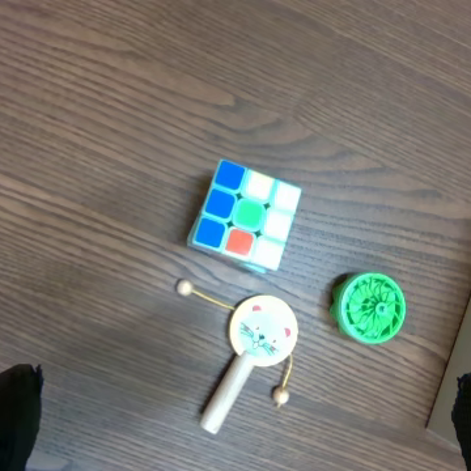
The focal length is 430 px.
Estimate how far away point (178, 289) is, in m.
0.30
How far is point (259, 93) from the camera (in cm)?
33.2
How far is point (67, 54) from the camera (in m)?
0.31
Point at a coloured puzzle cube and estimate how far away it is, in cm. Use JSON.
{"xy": [246, 215], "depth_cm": 26.3}
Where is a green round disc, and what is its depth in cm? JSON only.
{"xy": [369, 301], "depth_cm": 30.9}
